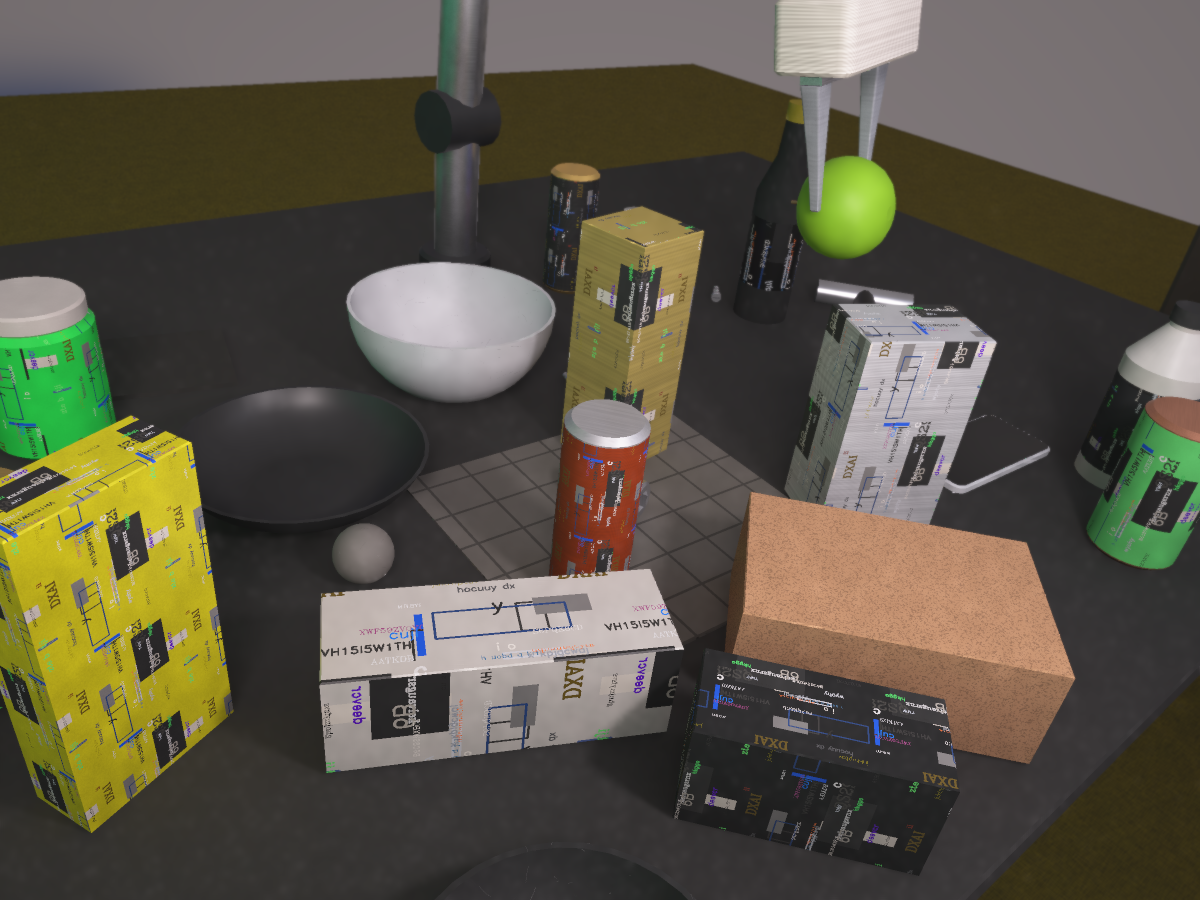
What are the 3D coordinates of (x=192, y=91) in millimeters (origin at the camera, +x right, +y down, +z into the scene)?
(-1948, -1714, 4447)

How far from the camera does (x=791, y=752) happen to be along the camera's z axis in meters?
0.448

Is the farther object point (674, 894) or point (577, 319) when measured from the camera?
point (577, 319)

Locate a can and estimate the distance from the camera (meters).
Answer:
[1152, 488], 0.686 meters

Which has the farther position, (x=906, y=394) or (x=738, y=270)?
(x=738, y=270)

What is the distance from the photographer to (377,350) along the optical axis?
75.8 centimetres

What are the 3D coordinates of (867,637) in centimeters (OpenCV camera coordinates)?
(14.8, 10.4, 51.5)

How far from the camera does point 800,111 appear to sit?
0.929 m

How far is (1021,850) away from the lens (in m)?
0.515

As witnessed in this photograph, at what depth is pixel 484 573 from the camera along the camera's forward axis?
634 mm

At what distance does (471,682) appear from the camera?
1.562ft

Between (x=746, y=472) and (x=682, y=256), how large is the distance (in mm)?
196

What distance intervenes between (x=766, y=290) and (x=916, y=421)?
383 millimetres

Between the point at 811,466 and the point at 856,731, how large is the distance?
0.920 ft

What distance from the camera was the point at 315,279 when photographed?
101.1cm

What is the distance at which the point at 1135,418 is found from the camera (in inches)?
30.63

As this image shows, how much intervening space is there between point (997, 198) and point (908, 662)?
4391mm
